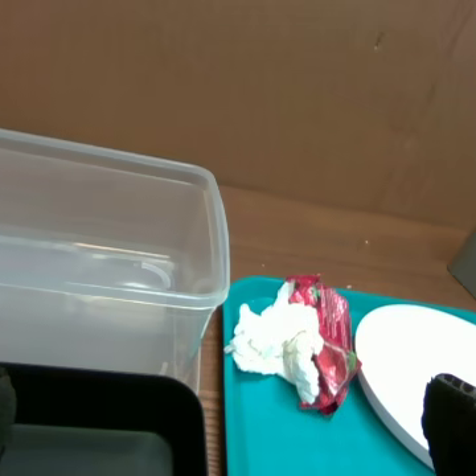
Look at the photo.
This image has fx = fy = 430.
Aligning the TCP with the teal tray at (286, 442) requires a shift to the right.
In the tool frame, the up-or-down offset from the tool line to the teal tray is 171 mm down.
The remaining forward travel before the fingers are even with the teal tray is 123 mm.
